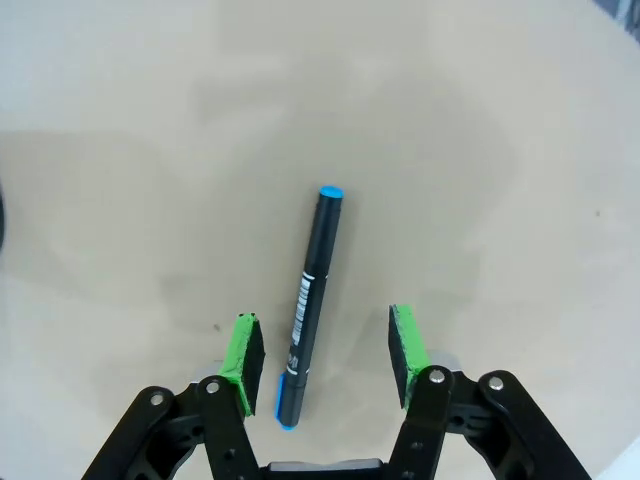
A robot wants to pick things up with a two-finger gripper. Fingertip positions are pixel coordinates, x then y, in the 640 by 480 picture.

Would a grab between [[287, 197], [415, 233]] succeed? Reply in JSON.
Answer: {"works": false, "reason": "off_balance"}

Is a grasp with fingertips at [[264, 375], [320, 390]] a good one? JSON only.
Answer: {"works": true}

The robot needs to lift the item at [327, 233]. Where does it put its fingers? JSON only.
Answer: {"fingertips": [[242, 311], [362, 349]]}

